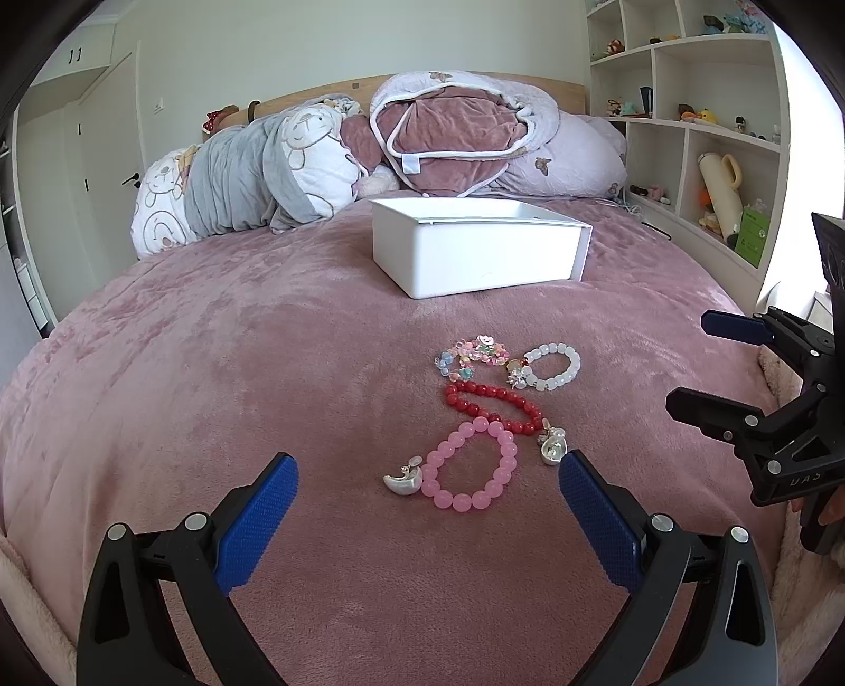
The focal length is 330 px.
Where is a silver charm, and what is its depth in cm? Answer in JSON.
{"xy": [406, 484], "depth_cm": 19.4}
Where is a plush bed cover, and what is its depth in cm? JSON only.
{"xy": [233, 349], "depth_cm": 26.4}
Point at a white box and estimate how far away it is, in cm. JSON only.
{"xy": [435, 246], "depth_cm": 34.3}
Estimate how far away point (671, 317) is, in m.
0.361
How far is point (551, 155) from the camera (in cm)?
81.4
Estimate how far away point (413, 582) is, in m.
0.147
